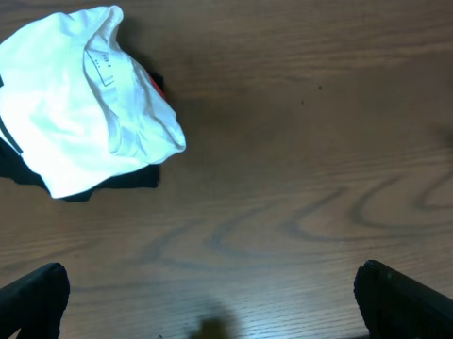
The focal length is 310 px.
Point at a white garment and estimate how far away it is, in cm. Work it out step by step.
Pixel: (85, 116)
Edges: (33, 21), (113, 175)
Span in the image = sqrt((113 - 33)^2 + (175 - 21)^2) = 174 px
Actual span ≈ 20.4 cm
Distance from the camera = focal length * actual span / span in the image = 310 * 20.4 / 174 = 36.3 cm
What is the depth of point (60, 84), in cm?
33.0
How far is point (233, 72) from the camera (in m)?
0.493
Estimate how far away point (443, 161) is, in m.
0.455
